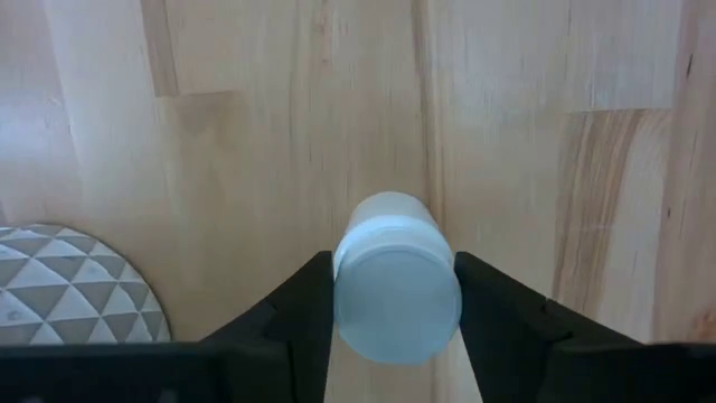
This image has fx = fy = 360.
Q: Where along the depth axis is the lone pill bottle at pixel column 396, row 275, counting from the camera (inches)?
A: About 3.8 inches from the camera.
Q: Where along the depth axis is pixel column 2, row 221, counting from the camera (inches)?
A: About 7.1 inches from the camera.
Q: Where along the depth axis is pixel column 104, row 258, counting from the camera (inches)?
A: About 6.6 inches from the camera.
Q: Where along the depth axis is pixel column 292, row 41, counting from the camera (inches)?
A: About 6.1 inches from the camera.
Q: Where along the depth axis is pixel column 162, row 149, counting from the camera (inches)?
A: About 6.6 inches from the camera.
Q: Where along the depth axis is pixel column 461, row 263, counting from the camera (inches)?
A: About 3.9 inches from the camera.
